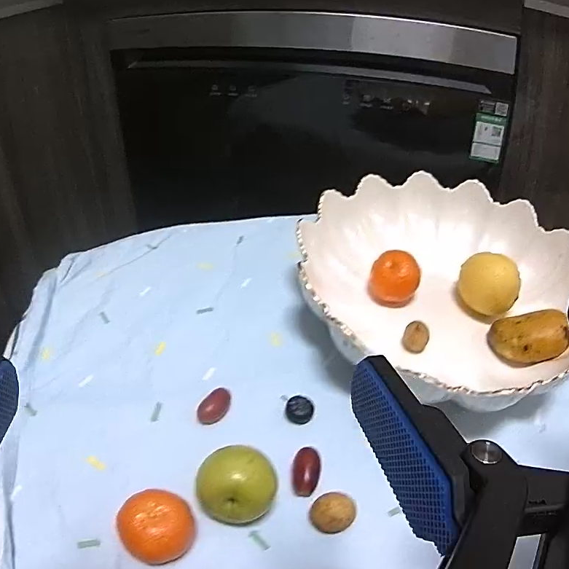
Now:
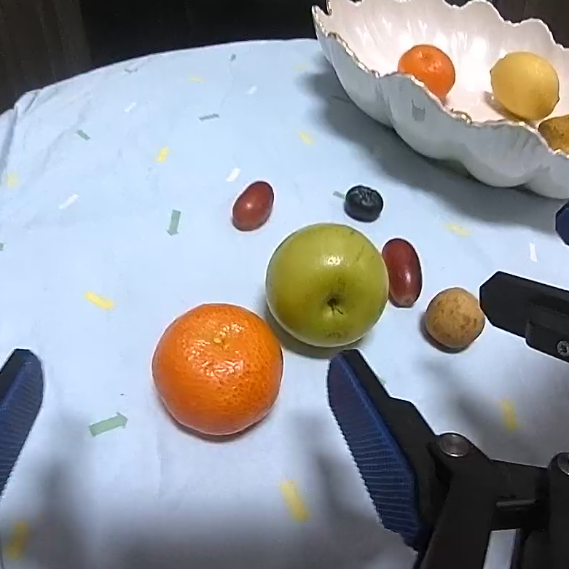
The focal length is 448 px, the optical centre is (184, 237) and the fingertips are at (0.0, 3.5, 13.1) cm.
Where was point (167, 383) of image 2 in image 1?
[122, 530]
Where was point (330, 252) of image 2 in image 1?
[235, 470]
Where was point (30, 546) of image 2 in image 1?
out of view
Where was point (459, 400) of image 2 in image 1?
[320, 567]
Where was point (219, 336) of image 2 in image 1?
[153, 513]
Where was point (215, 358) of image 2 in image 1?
[147, 525]
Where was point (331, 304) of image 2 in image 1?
[230, 501]
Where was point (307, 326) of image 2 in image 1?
[216, 509]
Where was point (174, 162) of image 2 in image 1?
[167, 356]
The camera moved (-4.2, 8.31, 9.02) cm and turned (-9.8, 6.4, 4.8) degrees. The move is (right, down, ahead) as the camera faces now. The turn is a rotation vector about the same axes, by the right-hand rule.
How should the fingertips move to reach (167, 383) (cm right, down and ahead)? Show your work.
Match in image 1: (122, 530)
Lens distortion: too large to triangulate
Depth ~ 13.8 cm
Right of the camera ~ -0.5 cm
Down from the camera ~ 4.7 cm
From the fingertips = (right, down, depth) - fingertips = (-0.5, 4.7, 13.8) - (0.0, 3.5, 13.1) = (-0.5, 1.2, 0.7) cm
Between the fingers? maybe
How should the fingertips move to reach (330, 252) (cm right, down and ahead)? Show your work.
Match in image 1: (235, 470)
Lens distortion: large, but it has little effect on this depth
Without the rotation = (235, 470) rotated by (9.8, -6.4, -4.8) degrees = (198, 376)
Parallax in x = 198 - 330 = -132 px
Pixels from centre = 198 - 184 = 14 px
Depth = (focal length * move right - pixels from centre * move ahead) / parallax = (448 * (-4.2) - 14 * 9.02) / (-132) = (-1881.6 - 126.28) / (-132) = -2007.88 / (-132) = 15.2 cm
Right of the camera = (x - centre x) * depth / focal length = (330 - 184) * 15.2 / 448 = 5.0 cm
Down from the camera = (y - centre y) * depth / focal length = (252 - 237) * 15.2 / 448 = 0.5 cm
From the fingertips = (right, down, depth) - fingertips = (5.0, 0.5, 15.2) - (0.0, 3.5, 13.1) = (5.0, -3.0, 2.1) cm
Between the fingers? no
